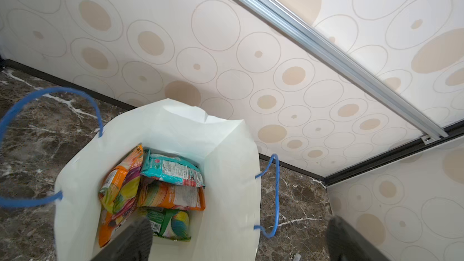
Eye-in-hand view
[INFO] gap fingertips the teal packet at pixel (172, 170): 14 in.
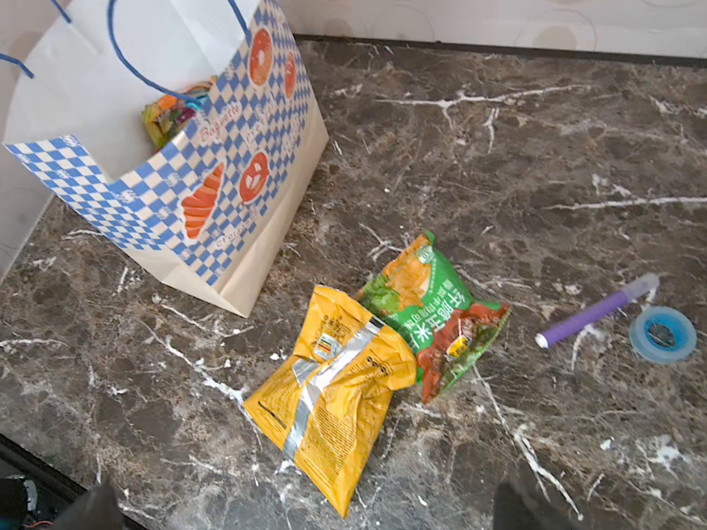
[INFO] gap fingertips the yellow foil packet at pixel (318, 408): 14 in.
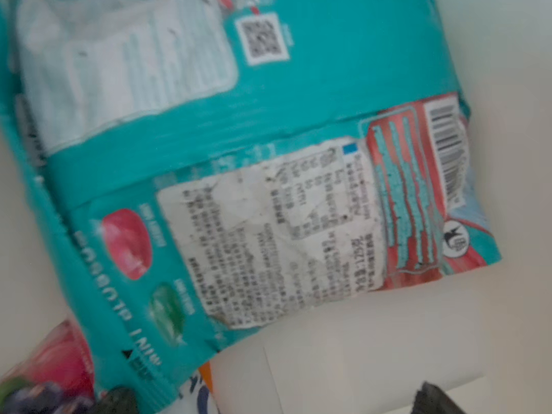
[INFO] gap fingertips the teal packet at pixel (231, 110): 3 in.
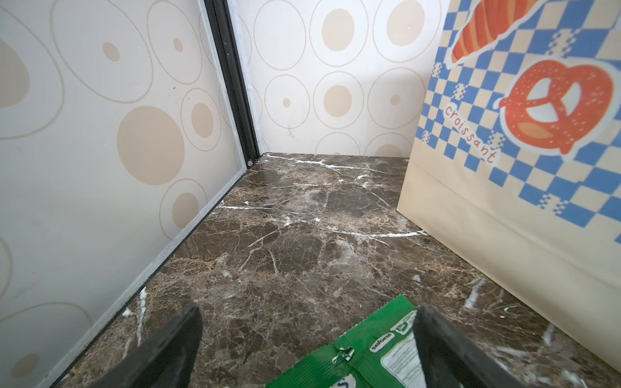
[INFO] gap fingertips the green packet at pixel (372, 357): 4 in.
